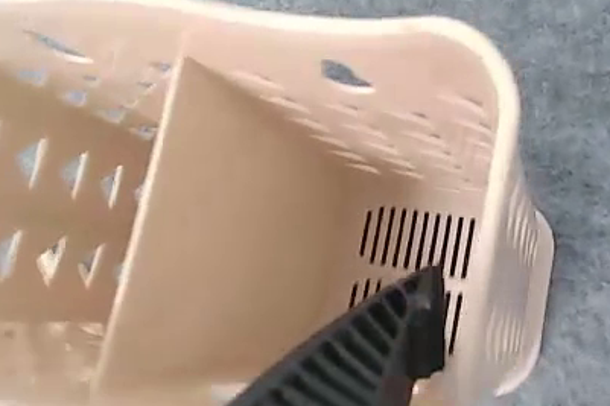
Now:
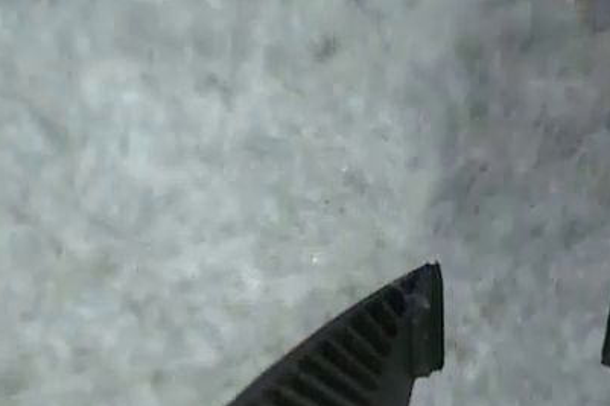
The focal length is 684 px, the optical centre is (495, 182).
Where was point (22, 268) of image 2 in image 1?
out of view
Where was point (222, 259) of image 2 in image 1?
out of view
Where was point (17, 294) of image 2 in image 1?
out of view
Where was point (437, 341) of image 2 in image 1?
on the gripper
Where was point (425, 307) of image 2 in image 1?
on the gripper
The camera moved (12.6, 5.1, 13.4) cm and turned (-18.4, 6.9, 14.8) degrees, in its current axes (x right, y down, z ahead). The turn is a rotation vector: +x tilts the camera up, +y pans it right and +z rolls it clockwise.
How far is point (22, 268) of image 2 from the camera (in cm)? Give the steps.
In image 1: out of view, so can't triangulate
Estimated depth ≈ 14.6 cm
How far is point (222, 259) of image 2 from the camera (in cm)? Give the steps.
In image 1: out of view, so can't triangulate
Estimated depth ≈ 14.5 cm
